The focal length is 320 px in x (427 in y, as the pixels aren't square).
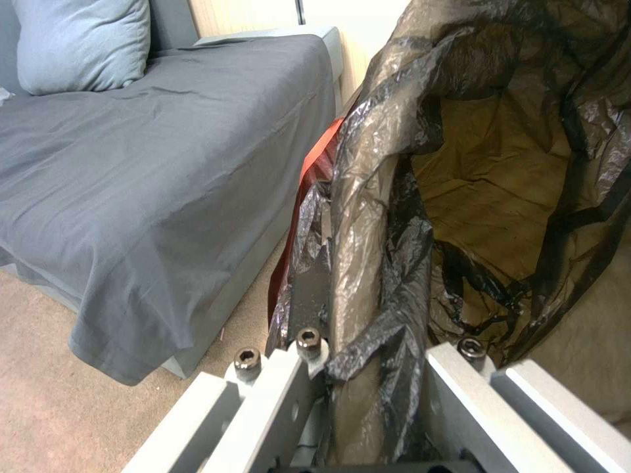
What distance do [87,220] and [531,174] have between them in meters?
0.50

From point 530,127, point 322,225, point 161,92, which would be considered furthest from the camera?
point 161,92

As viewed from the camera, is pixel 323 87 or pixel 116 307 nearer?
pixel 116 307

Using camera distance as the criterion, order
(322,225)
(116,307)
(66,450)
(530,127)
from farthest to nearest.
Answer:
(66,450) → (116,307) → (530,127) → (322,225)

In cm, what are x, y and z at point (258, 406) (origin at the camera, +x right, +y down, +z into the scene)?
(-1.5, 3.1, 8.1)

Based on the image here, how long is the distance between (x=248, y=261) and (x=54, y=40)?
2.697 ft

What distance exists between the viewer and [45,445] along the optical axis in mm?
530

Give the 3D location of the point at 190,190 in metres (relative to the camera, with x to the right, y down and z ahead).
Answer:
(-0.190, -0.058, 0.480)

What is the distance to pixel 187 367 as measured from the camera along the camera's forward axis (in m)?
0.55

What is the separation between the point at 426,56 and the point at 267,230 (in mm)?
583

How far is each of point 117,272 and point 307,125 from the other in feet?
1.57

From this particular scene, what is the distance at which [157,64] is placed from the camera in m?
0.93

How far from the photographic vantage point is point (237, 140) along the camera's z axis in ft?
1.84

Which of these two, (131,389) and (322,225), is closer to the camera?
(322,225)

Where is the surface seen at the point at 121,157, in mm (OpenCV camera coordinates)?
(-333, -108, 542)

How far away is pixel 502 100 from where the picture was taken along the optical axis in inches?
6.90

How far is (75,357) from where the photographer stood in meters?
0.65

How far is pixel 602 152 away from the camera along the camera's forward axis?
0.550 feet

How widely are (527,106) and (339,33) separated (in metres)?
0.81

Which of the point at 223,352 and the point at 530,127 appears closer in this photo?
the point at 530,127

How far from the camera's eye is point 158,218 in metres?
0.44

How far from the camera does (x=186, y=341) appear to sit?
0.48 m

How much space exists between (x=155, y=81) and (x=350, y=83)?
535 millimetres
